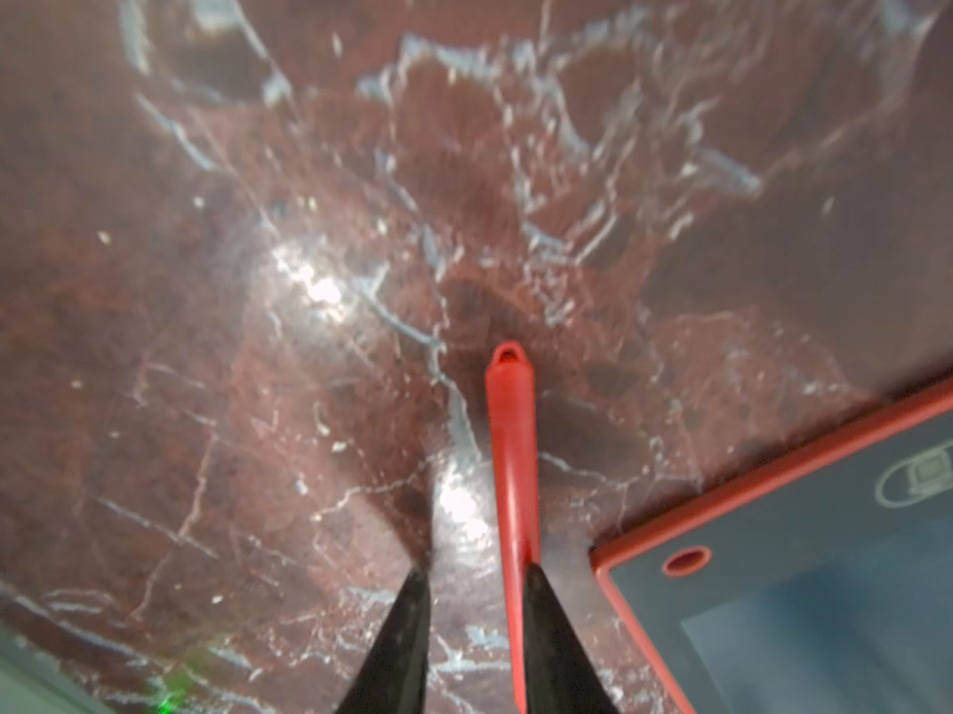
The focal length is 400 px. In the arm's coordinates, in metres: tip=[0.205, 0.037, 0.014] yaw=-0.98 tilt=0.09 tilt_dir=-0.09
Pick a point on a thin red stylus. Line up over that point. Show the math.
Thin red stylus: pixel (511, 370)
Spot straight below the gripper: (471, 567)
Error right in the image ≈ 0.007 m
Error up in the image ≈ 0.052 m
Image right, in the arm's axes = (cos(yaw), sin(yaw)) = (cos(-0.98), sin(-0.98)) = (0.557, -0.830)
Image up, in the arm's axes = (-sin(yaw), cos(yaw)) = (0.830, 0.557)
Move = error right · image right + error up · image up = 0.007 · (0.557, -0.830) + 0.052 · (0.830, 0.557) = (0.047, 0.023) m
Target = tip + move = (0.205, 0.037) + (0.047, 0.023) = (0.252, 0.060) m
Distance to move = √(0.047² + 0.023²) = 0.052 m
Lined up before the move (within 0.02 m)? 0.052 ≥ 0.02, so no
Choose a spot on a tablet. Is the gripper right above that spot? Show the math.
Tablet: pixel (837, 586)
Spot straight below the gripper: (471, 567)
Error right in the image ≈ 0.089 m
Error up in the image ≈ -0.004 m
Image right, in the arm's axes = (cos(yaw), sin(yaw)) = (cos(-0.98), sin(-0.98)) = (0.557, -0.830)
Image up, in the arm's axes = (-sin(yaw), cos(yaw)) = (0.830, 0.557)
Move = error right · image right + error up · image up = 0.089 · (0.557, -0.830) + (-0.004) · (0.830, 0.557) = (0.046, -0.076) m
Target = tip + move = (0.205, 0.037) + (0.046, -0.076) = (0.251, -0.039) m
Distance to move = √(0.046² + (-0.076)²) = 0.089 m
Lined up (within 0.02 m)? 0.089 ≥ 0.02, so no
